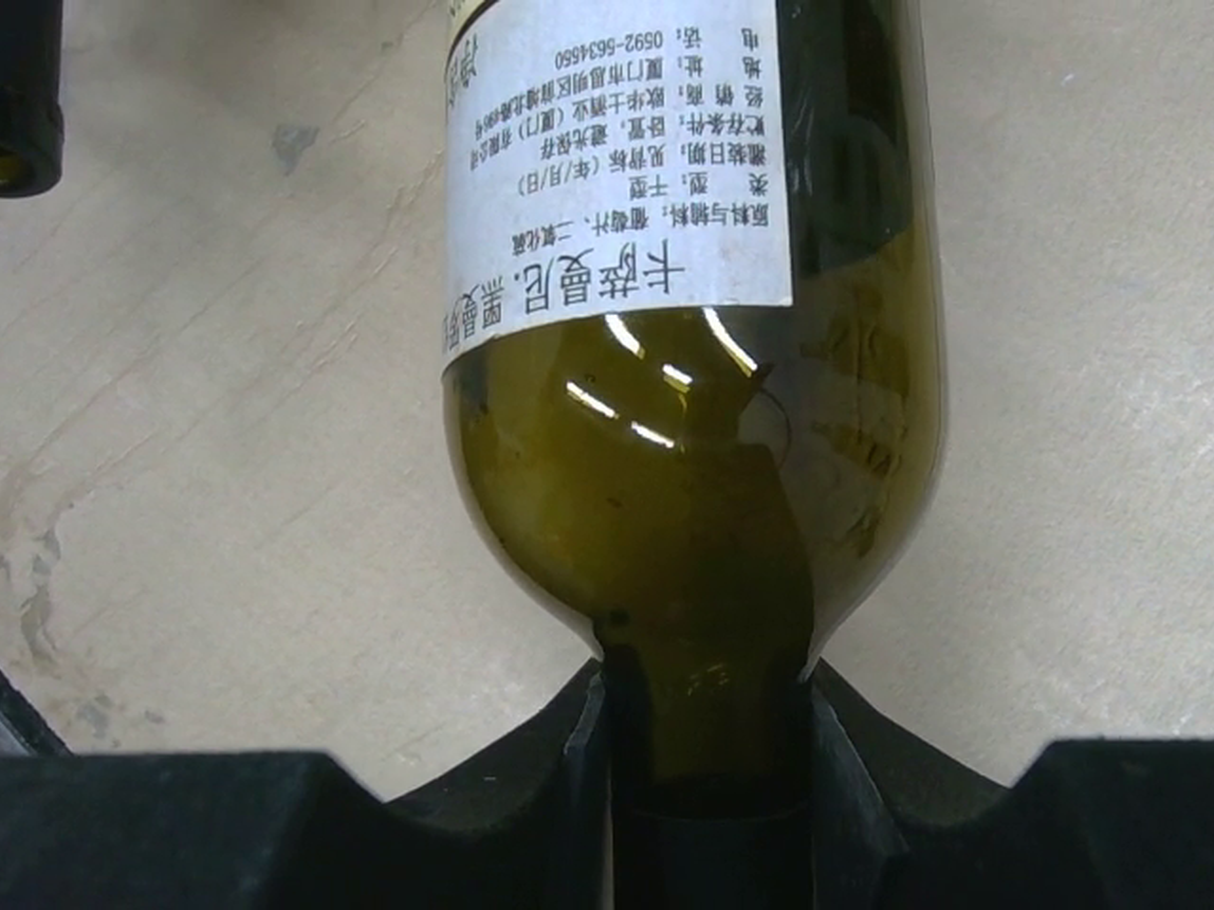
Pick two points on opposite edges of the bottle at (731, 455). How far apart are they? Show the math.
True size ≈ 6.4 cm
Endpoints: (452, 455), (938, 455)
Apparent size = 938 - 452 = 486 px
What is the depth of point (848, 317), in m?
0.096
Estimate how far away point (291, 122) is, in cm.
25.5
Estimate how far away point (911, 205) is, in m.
0.106
